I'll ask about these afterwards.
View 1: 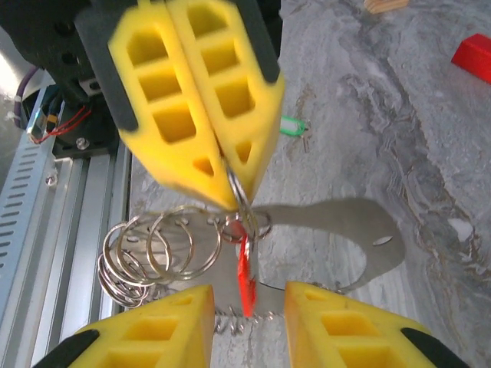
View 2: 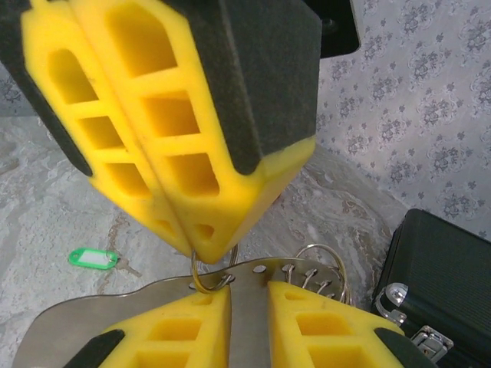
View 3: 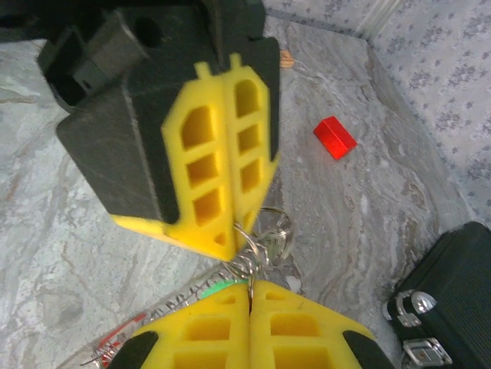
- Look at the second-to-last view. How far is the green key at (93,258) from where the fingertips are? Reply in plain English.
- The green key at (93,258) lies roughly 0.278 m from the fingertips.
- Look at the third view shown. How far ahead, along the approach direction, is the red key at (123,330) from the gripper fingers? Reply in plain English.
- The red key at (123,330) lies ahead of the gripper tips, along the gripper axis, by 0.104 m.
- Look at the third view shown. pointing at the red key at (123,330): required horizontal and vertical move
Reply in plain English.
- Pointing the fingers straight at the red key at (123,330) calls for a shift of 0.104 m to the left and 0.144 m down.
